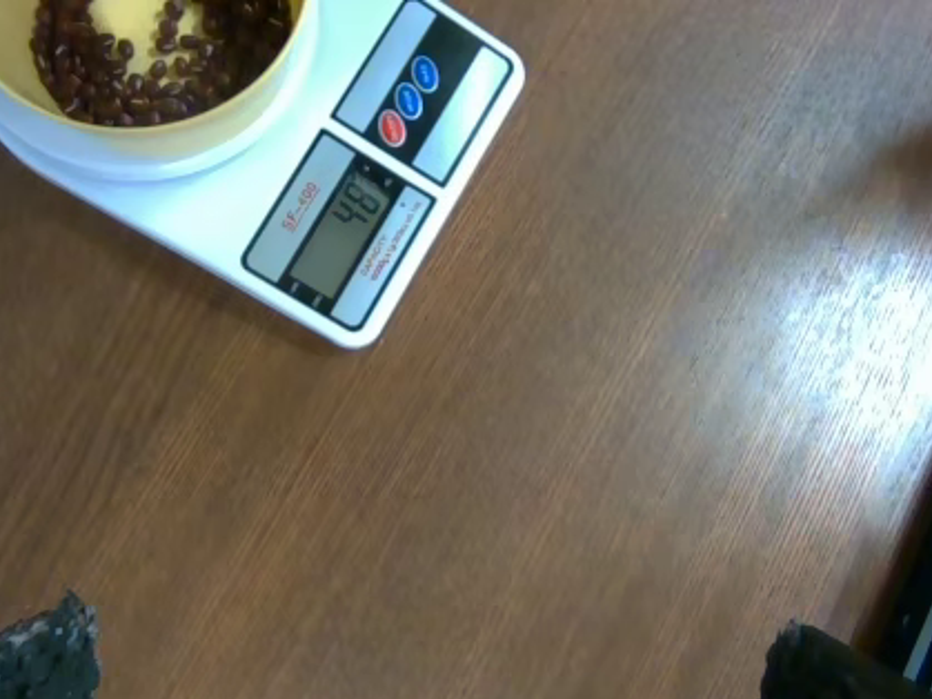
To aim at the bowl at (176, 148), must I shift up or down in what my camera sees?

Up, as the camera sees it.

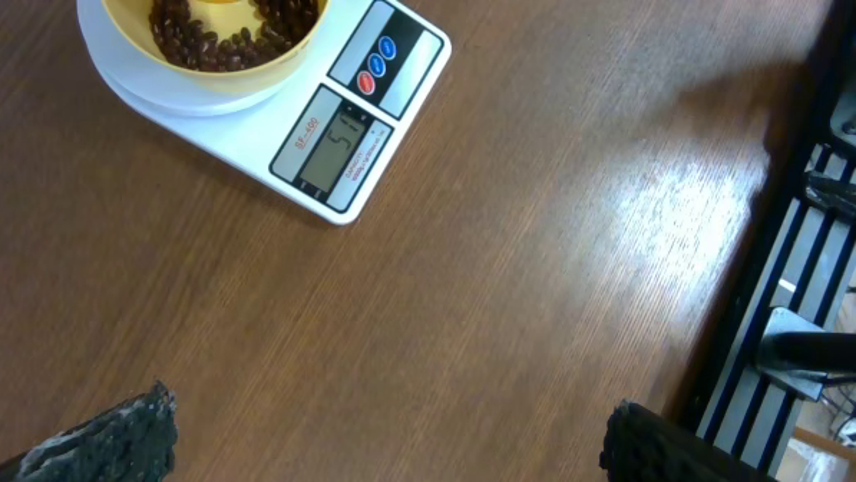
To aim at the scale at (308, 135), must I shift up or down in what my camera sees?

Up, as the camera sees it.

